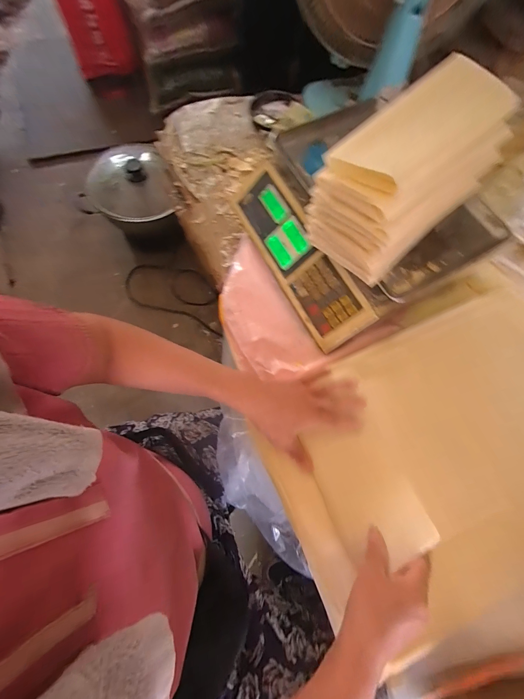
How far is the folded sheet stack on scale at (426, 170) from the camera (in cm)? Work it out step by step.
Opposite edges: (318, 249), (498, 78)
Actual size ≈ 32.0 cm
Size in pixels = sqrt((498 - 318)^2 + (249 - 78)^2) = 248 px
Focal length ≈ 290 px
Distance from the camera = focal length * actual size / size in pixels = 290 * 32.0 / 248 = 37.4 cm
